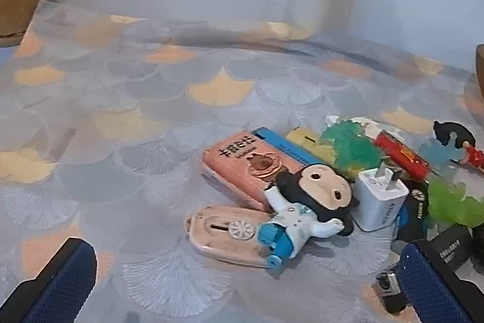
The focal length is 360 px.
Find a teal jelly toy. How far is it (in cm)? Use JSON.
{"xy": [347, 144], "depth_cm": 25.0}
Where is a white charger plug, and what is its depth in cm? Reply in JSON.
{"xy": [382, 200], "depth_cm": 19.8}
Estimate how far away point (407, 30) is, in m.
0.47
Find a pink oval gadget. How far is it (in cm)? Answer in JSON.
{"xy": [220, 230], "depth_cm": 19.1}
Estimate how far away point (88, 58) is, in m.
0.36
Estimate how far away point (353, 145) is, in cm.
24.8
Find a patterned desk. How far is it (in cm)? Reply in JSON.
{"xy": [25, 168], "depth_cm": 21.6}
